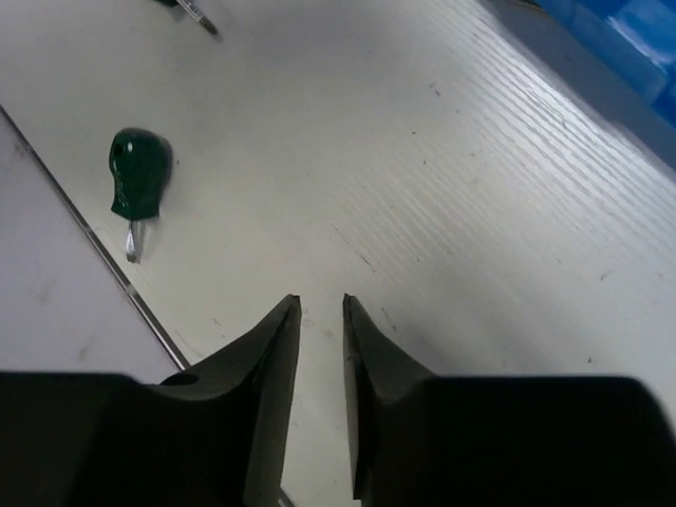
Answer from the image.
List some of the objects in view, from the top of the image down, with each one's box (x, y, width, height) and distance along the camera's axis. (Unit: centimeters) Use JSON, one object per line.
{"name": "blue plastic bin", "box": [539, 0, 137, 127], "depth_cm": 13.6}
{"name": "green screwdriver", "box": [109, 128, 62, 135], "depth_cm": 26.5}

